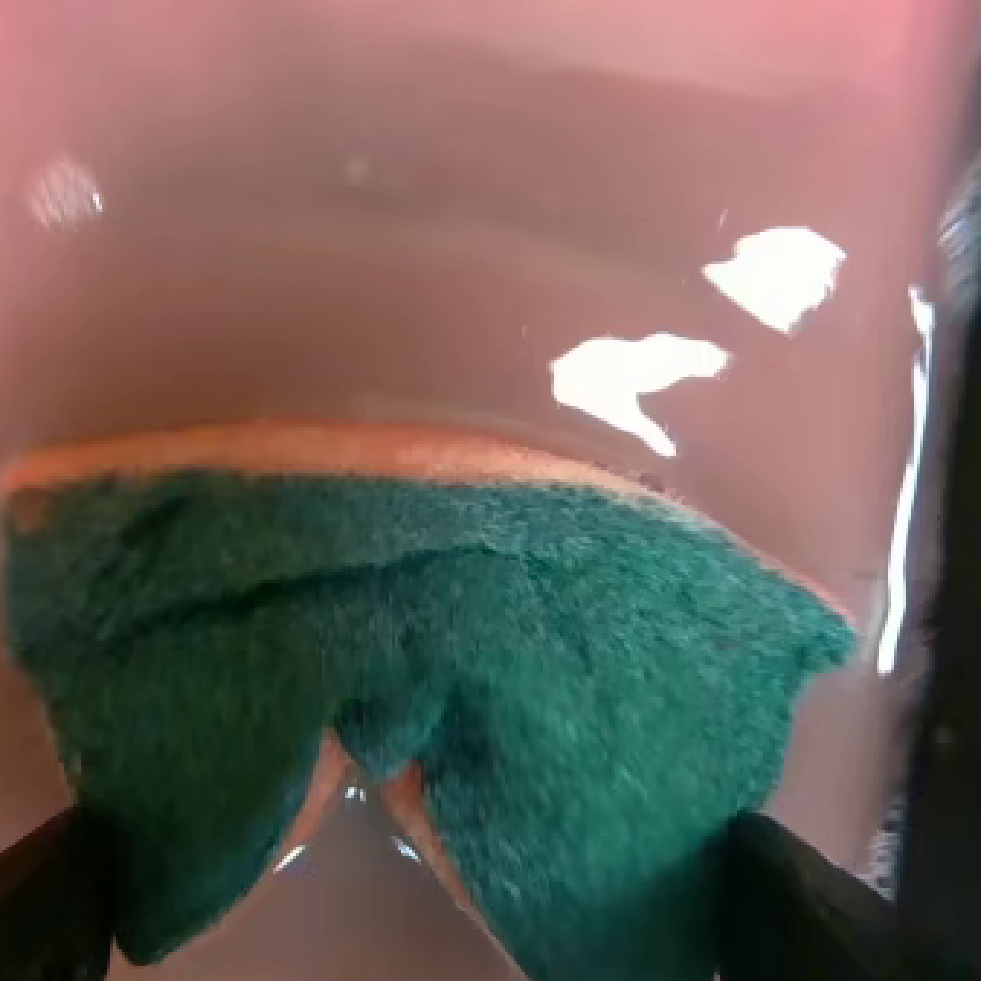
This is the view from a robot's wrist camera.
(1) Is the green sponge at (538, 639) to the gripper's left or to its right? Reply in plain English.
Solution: The green sponge at (538, 639) is positioned to the gripper's right.
